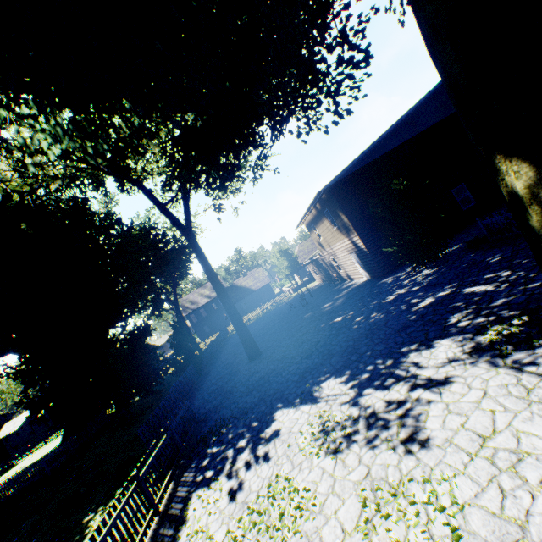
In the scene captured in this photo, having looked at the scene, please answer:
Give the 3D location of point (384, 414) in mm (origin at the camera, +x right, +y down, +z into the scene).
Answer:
(2425, 3056, 5770)

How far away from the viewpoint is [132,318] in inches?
1642

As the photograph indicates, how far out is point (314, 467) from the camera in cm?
550

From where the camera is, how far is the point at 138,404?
28562mm

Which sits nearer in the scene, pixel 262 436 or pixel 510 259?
pixel 262 436

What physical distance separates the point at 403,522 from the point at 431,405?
226 cm

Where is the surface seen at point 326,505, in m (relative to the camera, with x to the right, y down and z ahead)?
(0.93, 3.92, 4.54)

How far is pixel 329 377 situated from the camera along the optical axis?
887 cm

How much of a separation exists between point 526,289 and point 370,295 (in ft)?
27.4

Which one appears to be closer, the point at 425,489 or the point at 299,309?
the point at 425,489

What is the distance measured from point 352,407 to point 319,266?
25.4 meters

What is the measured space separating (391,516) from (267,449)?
3.89 metres

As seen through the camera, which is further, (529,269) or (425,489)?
(529,269)

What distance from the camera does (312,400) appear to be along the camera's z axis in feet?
26.5

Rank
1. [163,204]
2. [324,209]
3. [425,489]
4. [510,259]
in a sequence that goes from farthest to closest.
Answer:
1. [324,209]
2. [163,204]
3. [510,259]
4. [425,489]

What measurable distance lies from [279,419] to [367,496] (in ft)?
13.5

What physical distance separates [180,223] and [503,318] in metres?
16.8

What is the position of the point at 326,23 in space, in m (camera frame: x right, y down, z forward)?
(1.58, -7.06, 7.72)

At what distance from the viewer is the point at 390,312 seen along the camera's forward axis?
11.1 metres

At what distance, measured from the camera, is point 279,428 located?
7613 mm

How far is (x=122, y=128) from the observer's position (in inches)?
353

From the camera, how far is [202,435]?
1021 centimetres

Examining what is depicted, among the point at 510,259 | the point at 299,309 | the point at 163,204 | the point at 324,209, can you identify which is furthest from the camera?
the point at 299,309
